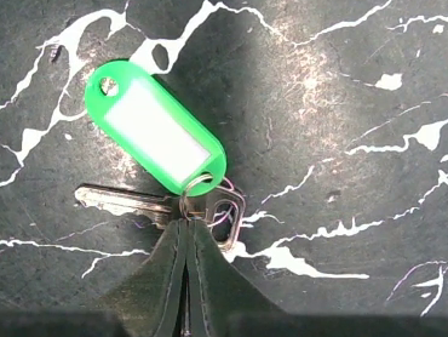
gripper opening for the green key at (127,103) ... 2.1 cm
object length the green key at (127,103) ... 4.9 cm
